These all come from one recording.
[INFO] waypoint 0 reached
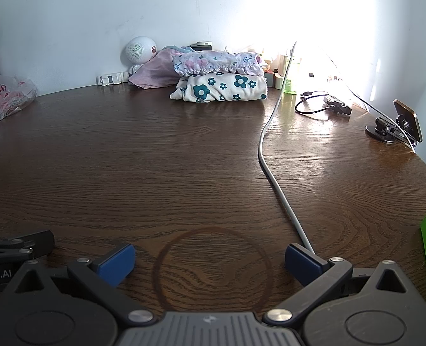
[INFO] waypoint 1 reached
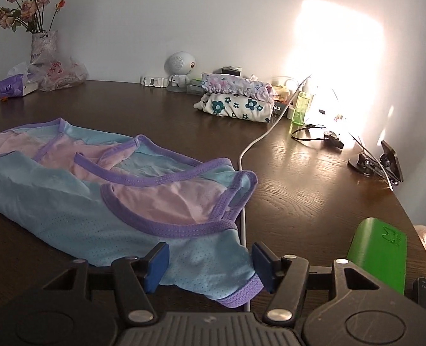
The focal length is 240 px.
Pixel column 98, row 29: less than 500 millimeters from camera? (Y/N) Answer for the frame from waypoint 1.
N.
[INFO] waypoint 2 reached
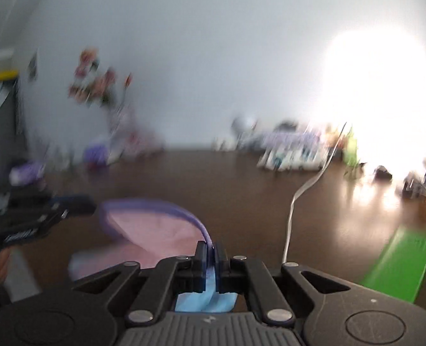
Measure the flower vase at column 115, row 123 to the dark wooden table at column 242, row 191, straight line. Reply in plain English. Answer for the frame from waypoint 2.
The direct distance between the flower vase at column 115, row 123 and the dark wooden table at column 242, row 191 works out to 909 millimeters.
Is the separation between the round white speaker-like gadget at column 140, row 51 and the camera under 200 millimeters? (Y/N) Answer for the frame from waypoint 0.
N.
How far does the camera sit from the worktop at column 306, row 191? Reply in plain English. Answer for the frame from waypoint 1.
From where the picture was taken, the worktop at column 306, row 191 is about 305 millimeters away.
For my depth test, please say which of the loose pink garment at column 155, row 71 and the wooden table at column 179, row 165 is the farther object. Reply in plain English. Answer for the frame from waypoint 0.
When the loose pink garment at column 155, row 71 and the wooden table at column 179, row 165 are compared by camera distance, the farther is the loose pink garment.
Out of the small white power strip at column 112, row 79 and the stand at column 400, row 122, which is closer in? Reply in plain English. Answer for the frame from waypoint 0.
Of the small white power strip at column 112, row 79 and the stand at column 400, row 122, the shallower in depth is the stand.
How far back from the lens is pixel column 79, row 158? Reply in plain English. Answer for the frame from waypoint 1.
The z-distance from the camera to pixel column 79, row 158 is 255 millimeters.
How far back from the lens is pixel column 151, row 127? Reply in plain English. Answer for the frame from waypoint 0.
Pixel column 151, row 127 sits 337 millimeters from the camera.
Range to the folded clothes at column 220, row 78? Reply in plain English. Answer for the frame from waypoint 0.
In camera coordinates, the folded clothes at column 220, row 78 have a depth of 404 millimeters.
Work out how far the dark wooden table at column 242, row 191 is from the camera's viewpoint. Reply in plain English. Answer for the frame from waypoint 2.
From the lens, the dark wooden table at column 242, row 191 is about 461 millimeters away.
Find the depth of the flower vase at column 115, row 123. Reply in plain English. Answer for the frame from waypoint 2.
The camera depth at the flower vase at column 115, row 123 is 1122 millimeters.
